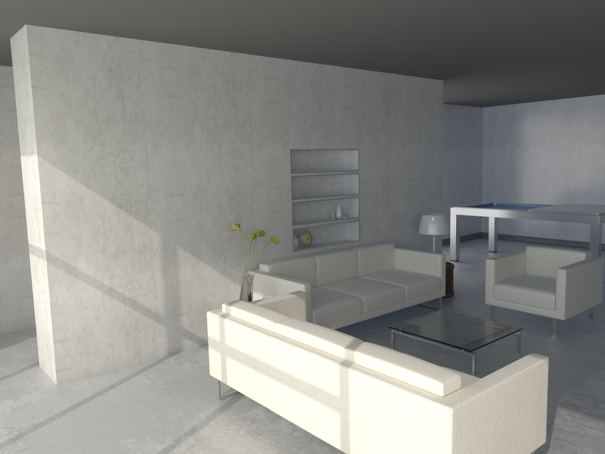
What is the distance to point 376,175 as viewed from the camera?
577 cm

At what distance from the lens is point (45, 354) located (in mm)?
3960

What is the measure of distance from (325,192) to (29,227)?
2854mm

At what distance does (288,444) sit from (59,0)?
9.26ft

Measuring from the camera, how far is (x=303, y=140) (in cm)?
507

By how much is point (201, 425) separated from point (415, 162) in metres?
4.11

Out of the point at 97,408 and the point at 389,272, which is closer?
the point at 97,408

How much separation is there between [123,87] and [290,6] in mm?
1476

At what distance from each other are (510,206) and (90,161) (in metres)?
6.44

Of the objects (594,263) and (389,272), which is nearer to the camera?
(594,263)

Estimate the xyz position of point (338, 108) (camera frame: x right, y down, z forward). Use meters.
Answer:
(0.37, -1.21, 5.34)

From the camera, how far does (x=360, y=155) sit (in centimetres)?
559

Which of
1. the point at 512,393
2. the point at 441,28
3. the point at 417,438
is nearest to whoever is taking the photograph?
the point at 417,438

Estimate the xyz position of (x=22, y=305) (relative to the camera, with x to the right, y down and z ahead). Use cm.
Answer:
(-272, 77, 509)

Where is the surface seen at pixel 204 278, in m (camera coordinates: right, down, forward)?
(-0.84, 0.44, 4.49)

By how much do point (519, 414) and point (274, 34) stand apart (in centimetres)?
301

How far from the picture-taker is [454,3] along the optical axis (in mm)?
3258

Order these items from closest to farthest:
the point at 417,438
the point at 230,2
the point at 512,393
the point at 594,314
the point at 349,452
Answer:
the point at 417,438 → the point at 512,393 → the point at 349,452 → the point at 230,2 → the point at 594,314

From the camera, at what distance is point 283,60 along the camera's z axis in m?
4.85

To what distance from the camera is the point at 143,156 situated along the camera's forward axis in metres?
4.06

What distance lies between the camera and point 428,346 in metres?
4.36

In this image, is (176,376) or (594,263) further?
(594,263)

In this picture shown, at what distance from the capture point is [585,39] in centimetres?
437
